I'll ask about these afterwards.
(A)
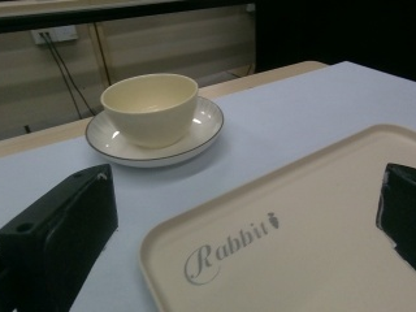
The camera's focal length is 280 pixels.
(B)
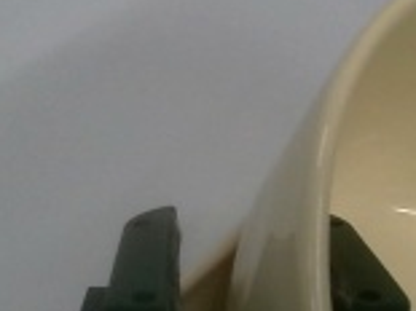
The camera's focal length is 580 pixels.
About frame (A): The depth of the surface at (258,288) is 21.5 centimeters.
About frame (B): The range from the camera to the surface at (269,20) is 16.9 centimeters.
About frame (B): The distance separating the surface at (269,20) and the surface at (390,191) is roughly 6.5 centimeters.
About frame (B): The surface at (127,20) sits 15.0 centimeters from the camera.
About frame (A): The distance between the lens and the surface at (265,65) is 144.2 centimeters.
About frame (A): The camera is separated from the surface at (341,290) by 21.0 centimeters.
